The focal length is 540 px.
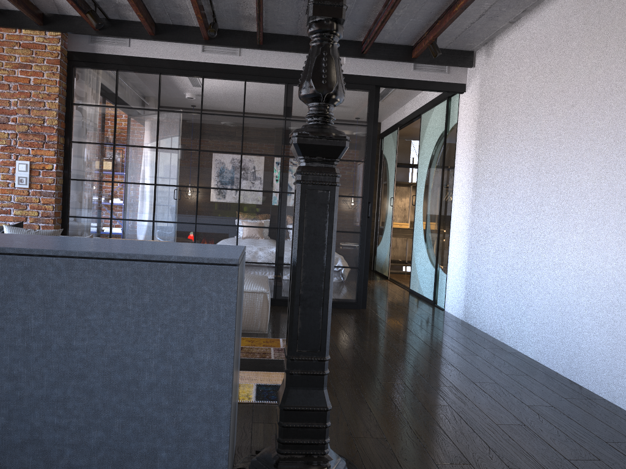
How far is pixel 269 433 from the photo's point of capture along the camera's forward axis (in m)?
2.41

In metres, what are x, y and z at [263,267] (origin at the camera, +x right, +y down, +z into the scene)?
(-0.51, 0.30, 5.66)

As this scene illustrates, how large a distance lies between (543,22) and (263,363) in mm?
3293

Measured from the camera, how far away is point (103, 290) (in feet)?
5.27

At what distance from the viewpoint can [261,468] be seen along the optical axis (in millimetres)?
1977

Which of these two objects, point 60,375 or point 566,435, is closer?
point 60,375

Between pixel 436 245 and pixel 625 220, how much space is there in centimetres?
327

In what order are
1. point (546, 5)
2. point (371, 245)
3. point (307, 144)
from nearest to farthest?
point (307, 144) < point (546, 5) < point (371, 245)

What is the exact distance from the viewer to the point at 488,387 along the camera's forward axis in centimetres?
328

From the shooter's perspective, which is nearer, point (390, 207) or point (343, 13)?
point (343, 13)

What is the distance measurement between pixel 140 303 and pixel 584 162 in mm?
3054

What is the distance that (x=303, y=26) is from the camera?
16.6 feet

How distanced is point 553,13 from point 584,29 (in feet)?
1.60

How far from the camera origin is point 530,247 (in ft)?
13.7

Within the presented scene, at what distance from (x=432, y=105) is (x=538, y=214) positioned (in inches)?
122

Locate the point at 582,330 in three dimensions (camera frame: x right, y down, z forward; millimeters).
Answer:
(1716, 590, 3447)

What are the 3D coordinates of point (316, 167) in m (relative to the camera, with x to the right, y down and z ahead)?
(0.01, -0.25, 1.93)

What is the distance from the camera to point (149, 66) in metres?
5.43

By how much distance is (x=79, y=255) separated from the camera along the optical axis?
5.24 ft

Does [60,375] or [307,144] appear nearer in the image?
[60,375]

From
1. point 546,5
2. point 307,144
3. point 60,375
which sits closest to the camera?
point 60,375

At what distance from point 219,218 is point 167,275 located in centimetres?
402

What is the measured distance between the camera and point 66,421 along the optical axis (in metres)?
1.62
